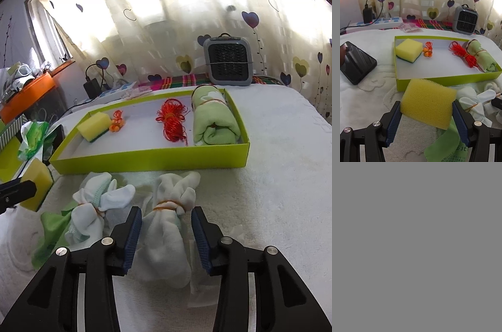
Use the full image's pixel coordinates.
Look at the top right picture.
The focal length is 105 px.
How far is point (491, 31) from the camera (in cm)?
62.1
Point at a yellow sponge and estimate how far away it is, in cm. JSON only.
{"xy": [428, 102], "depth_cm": 11.3}
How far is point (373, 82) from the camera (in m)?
0.193
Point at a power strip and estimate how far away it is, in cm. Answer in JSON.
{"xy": [376, 23], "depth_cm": 36.0}
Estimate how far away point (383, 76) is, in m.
0.207
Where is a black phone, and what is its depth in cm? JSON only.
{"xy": [353, 62], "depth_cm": 20.3}
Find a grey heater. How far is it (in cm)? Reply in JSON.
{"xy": [464, 20], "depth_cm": 40.9}
